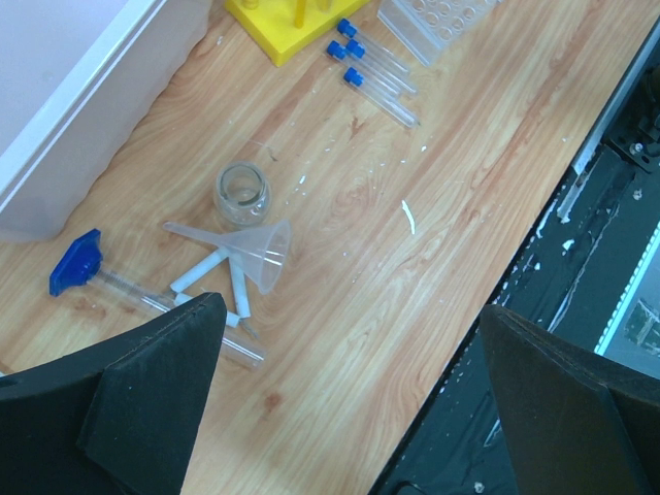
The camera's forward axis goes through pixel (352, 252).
Q: Find the displacement vector from the gripper fingertips to the funnel, in centimeters, with components along the camera axes, x forward, y right, z down.
A: (22.1, -7.7, -2.5)
Q: Locate the long blue-capped tube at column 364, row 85 relative to the gripper fingertips. Express the answer as x, y, z in centimeters on the camera axes x forward, y right, z down.
A: (28.7, 1.3, -18.3)
